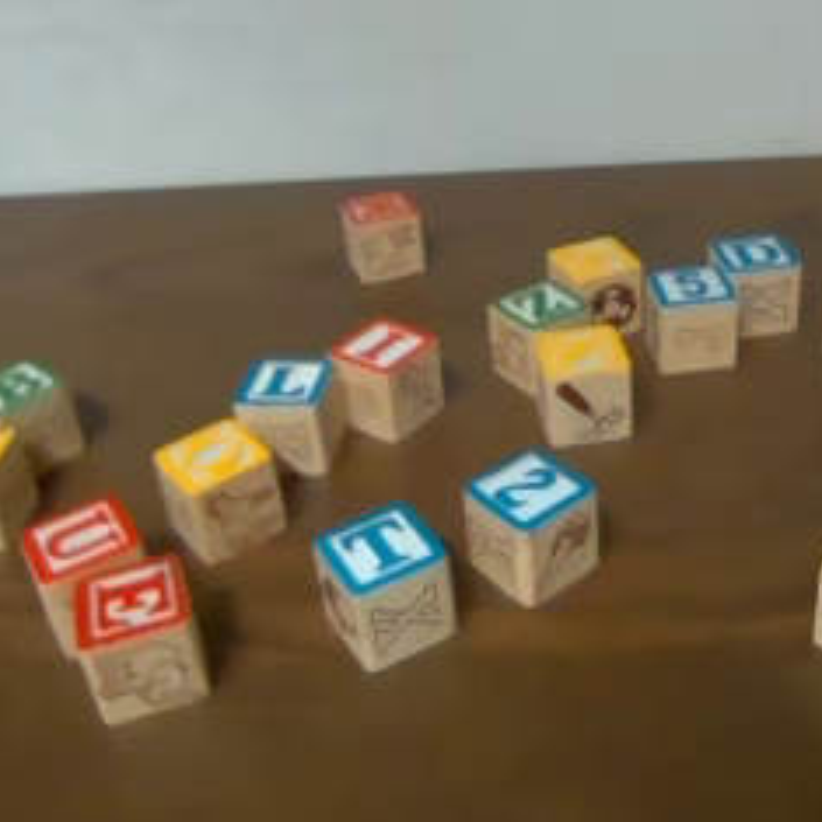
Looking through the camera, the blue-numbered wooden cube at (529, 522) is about 13 inches away.
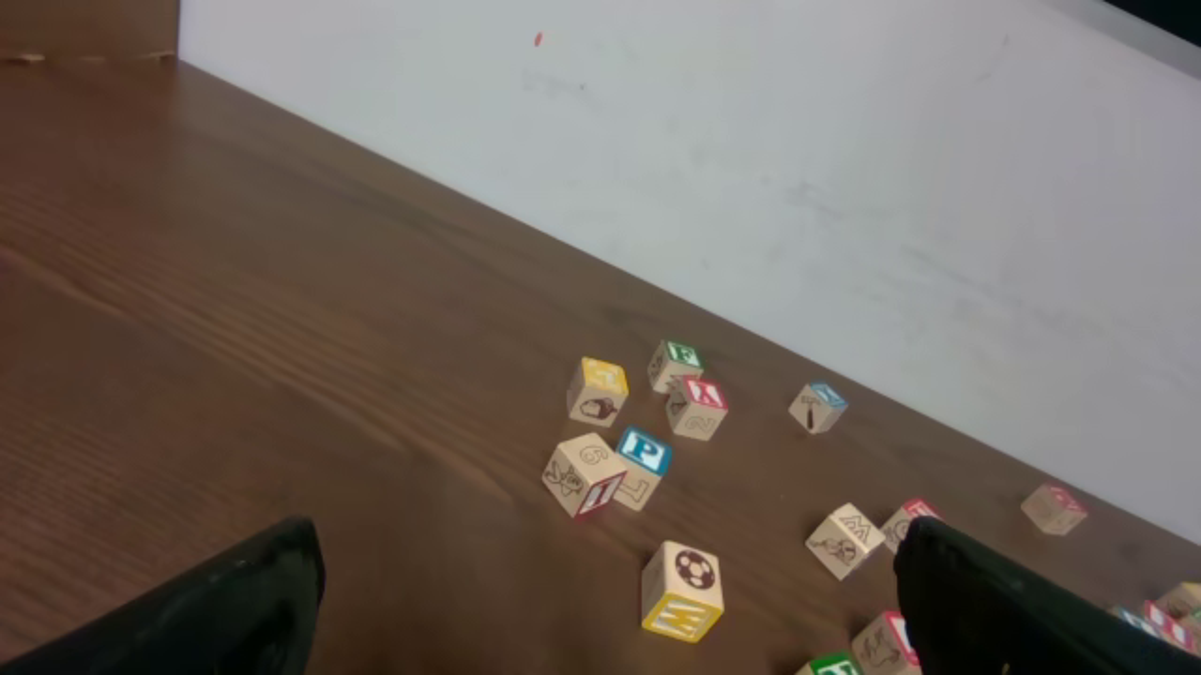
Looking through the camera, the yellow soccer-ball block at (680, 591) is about 11 inches away.
